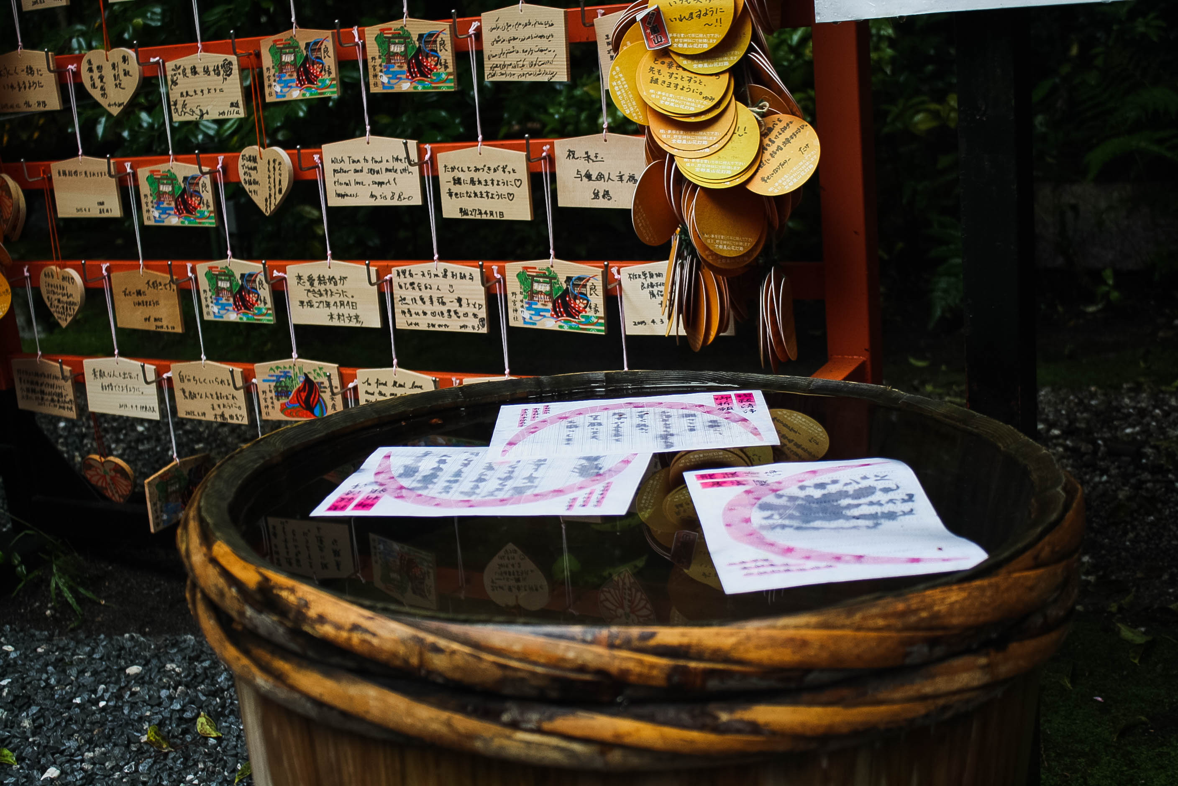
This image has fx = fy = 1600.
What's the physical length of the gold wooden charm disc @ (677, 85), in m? 0.07
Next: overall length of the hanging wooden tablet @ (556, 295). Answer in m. 0.09
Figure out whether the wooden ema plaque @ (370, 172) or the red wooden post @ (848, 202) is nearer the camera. red wooden post
